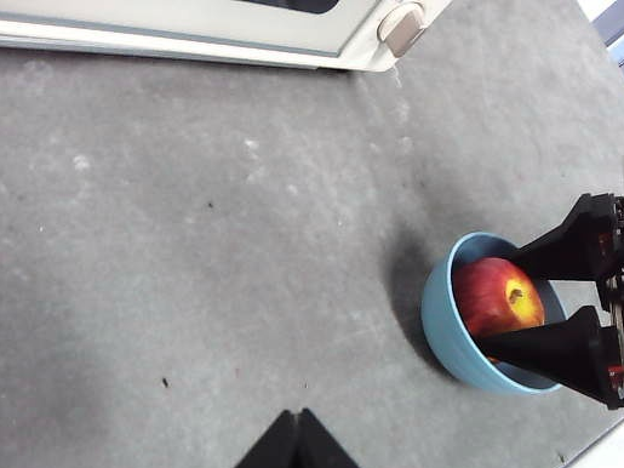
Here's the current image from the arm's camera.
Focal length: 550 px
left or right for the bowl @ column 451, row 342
Looks like right.
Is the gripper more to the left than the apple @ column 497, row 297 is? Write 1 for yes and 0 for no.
1
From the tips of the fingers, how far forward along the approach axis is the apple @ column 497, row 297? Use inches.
Something like 9.5 inches.
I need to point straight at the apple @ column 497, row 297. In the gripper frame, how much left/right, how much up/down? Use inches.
The gripper should go 5.3 inches right and 2.5 inches down.
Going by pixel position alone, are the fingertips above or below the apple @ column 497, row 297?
The fingertips appear below the apple @ column 497, row 297 in the photo.
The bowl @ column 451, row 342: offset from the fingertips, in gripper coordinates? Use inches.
In the end effector's own frame, reaching the bowl @ column 451, row 342 takes a move of 4.0 inches right, 3.5 inches down and 9.0 inches forward.
